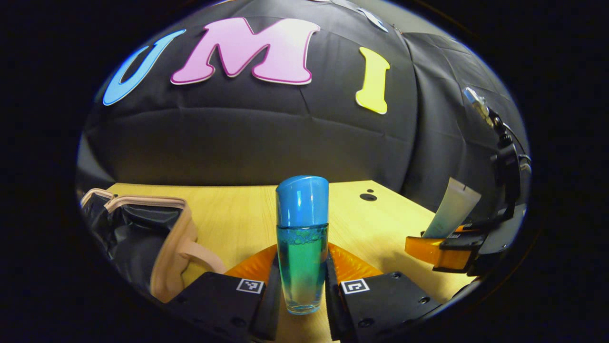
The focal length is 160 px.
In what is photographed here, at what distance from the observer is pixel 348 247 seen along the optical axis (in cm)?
22.1

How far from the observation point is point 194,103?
24.8 cm

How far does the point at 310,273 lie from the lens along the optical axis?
0.091 metres

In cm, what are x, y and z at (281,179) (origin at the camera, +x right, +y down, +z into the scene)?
(-6.5, 1.8, 44.6)

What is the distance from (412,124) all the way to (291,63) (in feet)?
1.784

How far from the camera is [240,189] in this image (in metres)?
0.404

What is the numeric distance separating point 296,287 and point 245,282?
4.8 cm

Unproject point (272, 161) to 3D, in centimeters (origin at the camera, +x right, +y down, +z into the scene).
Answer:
(-8.6, -4.0, 40.5)

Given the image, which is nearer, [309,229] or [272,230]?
[309,229]

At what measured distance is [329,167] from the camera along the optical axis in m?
0.460

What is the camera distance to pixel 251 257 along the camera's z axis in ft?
0.345

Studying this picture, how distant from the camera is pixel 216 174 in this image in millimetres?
375

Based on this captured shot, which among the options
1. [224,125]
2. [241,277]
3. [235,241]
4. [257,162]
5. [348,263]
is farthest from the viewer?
[257,162]

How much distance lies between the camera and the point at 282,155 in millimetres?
402

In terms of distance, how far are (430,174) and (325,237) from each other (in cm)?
65.6

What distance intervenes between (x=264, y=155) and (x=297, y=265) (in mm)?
339

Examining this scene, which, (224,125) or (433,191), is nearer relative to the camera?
(224,125)

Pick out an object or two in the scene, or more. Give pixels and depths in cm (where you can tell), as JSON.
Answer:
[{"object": "blue-capped bottle", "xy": [302, 243], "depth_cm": 9.5}, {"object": "open suitcase", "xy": [142, 238]}]
